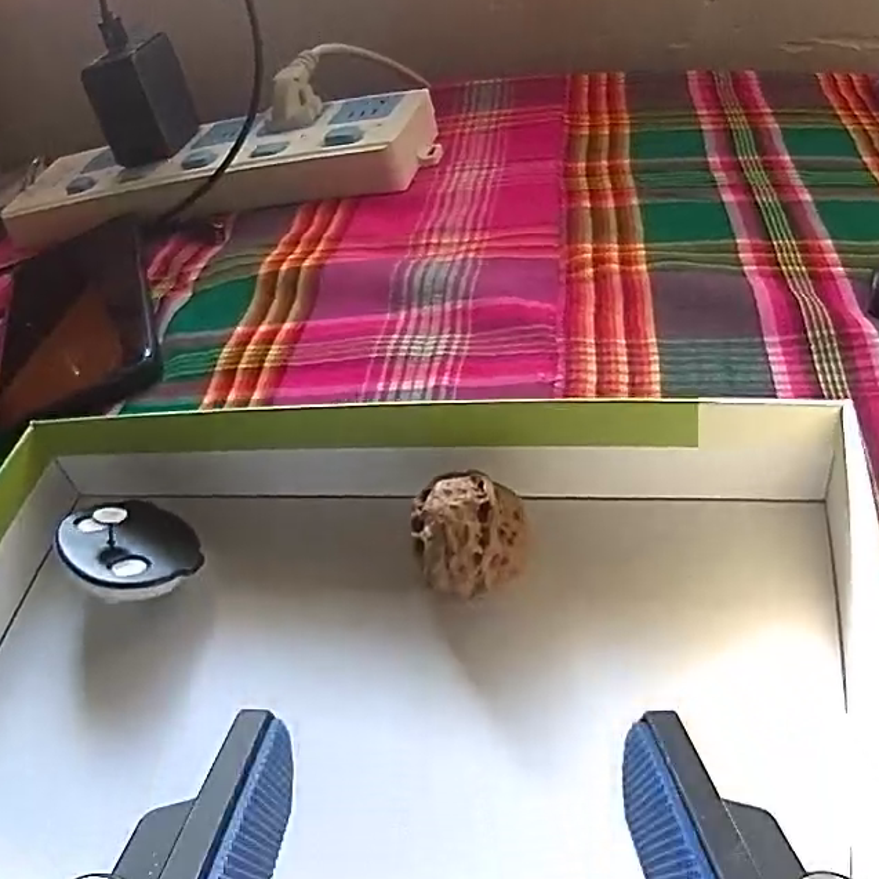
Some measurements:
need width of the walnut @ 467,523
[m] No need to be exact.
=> roughly 0.03 meters
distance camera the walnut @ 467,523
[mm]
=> Looks like 197 millimeters.
